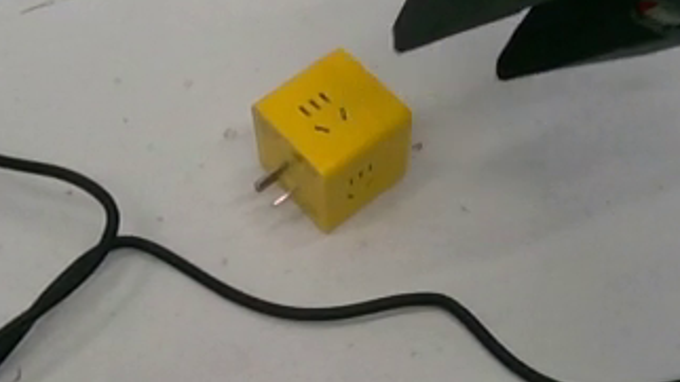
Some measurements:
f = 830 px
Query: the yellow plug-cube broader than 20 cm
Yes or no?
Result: no
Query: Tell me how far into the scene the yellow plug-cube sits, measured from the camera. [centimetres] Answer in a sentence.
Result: The camera is separated from the yellow plug-cube by 40.4 cm.
